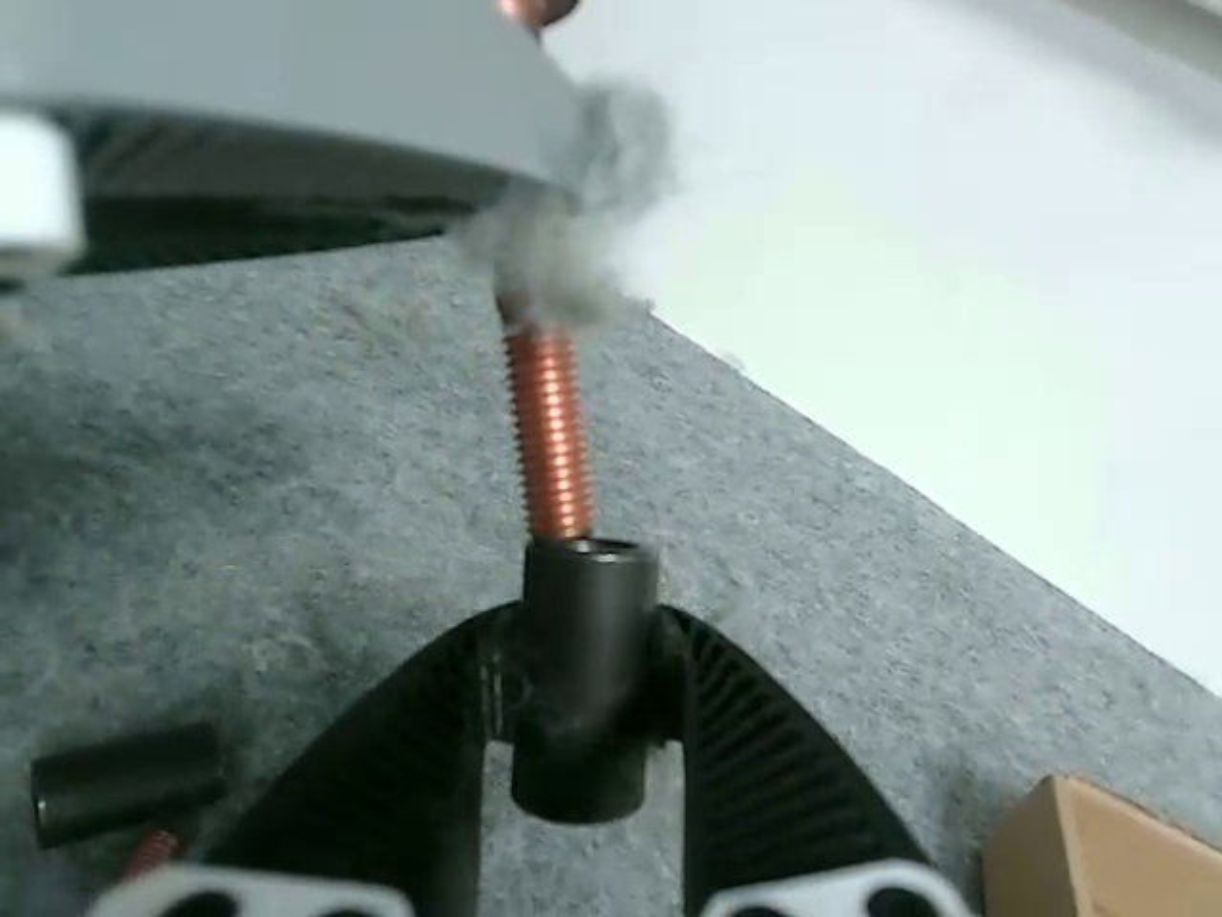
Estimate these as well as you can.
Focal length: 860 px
1. The spare sleeve at x=126, y=778 width in centimeters? Digits only.
2.0
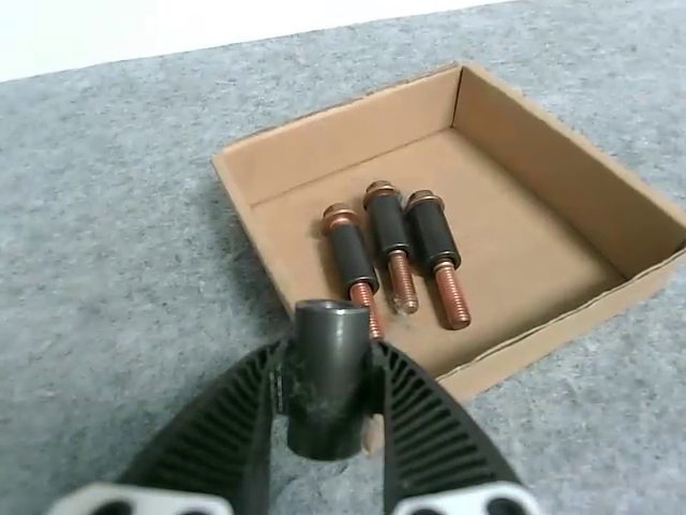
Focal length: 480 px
2. The black sleeve at x=325, y=369 width in centimeters? Digits only.
2.1
